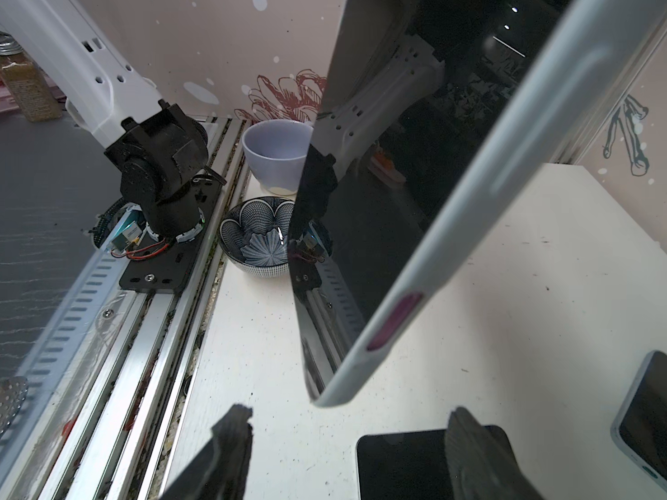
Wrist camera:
the point at (20, 390) camera range (centimetres) = 28.9
the point at (493, 390) camera range (centimetres) = 32.0
the point at (255, 312) camera range (centimetres) = 36.5
the point at (6, 262) camera range (centimetres) = 38.6
